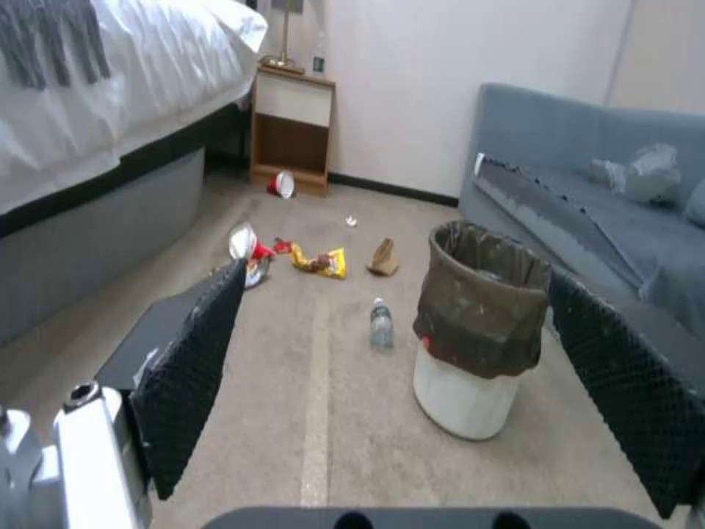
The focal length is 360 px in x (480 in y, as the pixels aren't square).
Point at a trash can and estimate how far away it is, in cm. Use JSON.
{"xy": [483, 302], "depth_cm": 58.1}
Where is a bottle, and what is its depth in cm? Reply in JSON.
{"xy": [380, 317], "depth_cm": 86.4}
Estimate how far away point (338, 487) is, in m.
0.548
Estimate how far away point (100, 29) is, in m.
0.625
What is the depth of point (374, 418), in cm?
67.4
